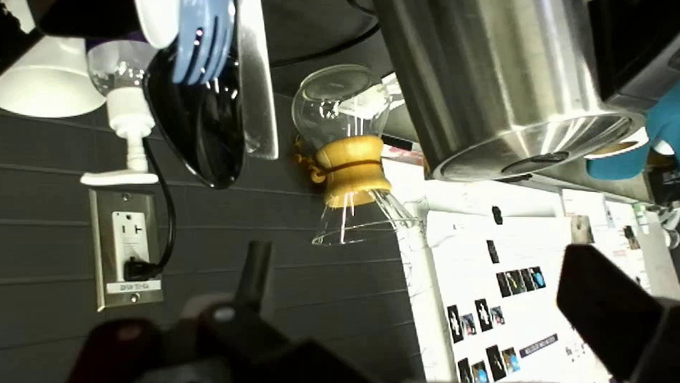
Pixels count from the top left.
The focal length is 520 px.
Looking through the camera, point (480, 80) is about 11.2 in away.
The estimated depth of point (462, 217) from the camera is 54.3 in.
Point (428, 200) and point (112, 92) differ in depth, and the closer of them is point (112, 92).
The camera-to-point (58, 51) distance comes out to 14.6 in.
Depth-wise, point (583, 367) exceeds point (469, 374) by 22.8 in.
